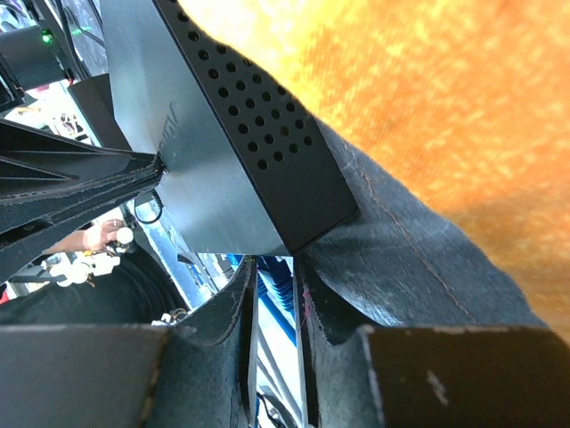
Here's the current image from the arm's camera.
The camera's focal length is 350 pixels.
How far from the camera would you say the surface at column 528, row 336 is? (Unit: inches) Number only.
1.3
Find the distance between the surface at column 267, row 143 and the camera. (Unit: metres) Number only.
0.088
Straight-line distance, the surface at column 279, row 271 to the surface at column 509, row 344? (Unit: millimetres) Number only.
111
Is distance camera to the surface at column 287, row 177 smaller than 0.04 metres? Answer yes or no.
No.
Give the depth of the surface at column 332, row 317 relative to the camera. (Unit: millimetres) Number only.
81
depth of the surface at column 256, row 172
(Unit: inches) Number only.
3.4
